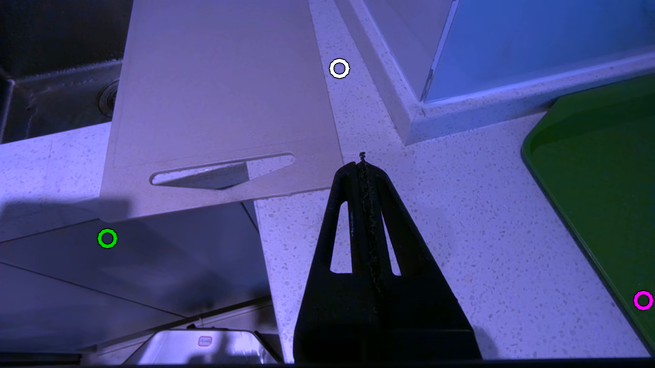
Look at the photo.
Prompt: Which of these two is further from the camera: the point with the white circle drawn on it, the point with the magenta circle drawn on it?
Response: point with the white circle drawn on it

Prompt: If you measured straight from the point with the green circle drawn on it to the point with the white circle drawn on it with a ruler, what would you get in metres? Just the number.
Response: 0.368

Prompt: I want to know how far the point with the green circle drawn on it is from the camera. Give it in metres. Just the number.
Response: 0.412

